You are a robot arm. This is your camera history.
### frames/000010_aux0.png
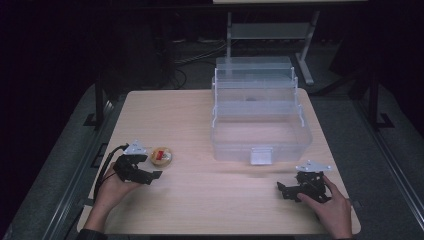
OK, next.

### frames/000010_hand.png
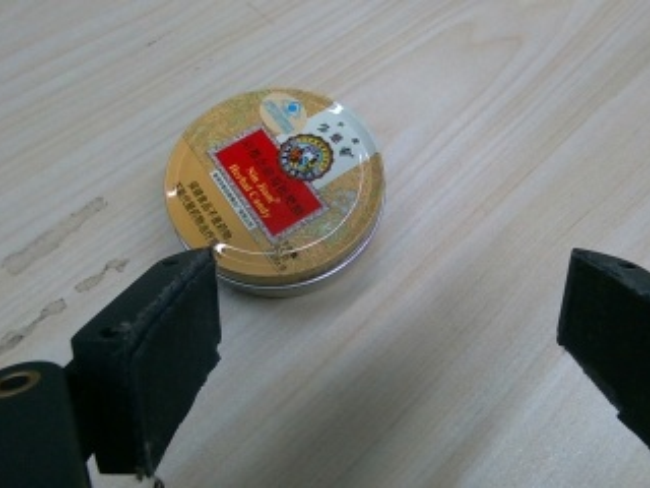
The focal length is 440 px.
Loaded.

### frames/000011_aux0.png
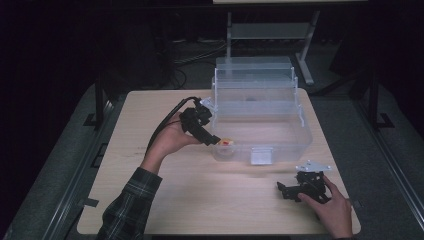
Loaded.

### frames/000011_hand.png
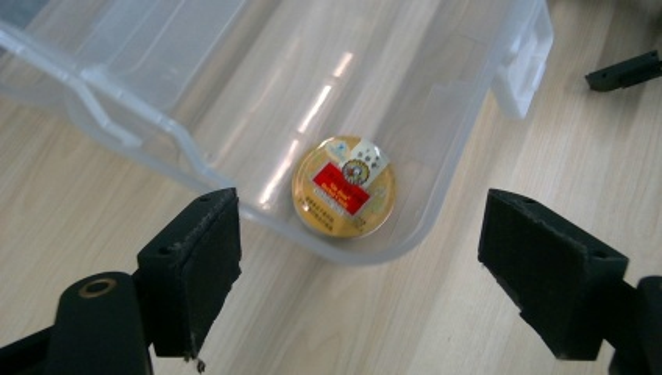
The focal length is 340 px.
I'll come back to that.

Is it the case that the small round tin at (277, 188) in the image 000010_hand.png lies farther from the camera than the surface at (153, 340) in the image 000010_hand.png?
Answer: Yes
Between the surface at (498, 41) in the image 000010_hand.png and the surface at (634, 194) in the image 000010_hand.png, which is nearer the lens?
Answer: The surface at (634, 194) in the image 000010_hand.png
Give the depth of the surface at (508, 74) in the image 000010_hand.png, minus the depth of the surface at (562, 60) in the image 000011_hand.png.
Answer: -0.092 meters
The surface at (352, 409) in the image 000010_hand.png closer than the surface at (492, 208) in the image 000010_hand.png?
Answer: Yes
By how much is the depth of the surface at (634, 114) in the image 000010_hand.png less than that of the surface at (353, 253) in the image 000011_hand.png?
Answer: 0.062 meters
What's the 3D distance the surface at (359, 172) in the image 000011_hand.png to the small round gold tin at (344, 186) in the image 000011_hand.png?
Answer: 0.014 meters
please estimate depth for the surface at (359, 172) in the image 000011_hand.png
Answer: 0.226 meters
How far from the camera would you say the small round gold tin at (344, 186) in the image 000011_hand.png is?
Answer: 0.223 meters
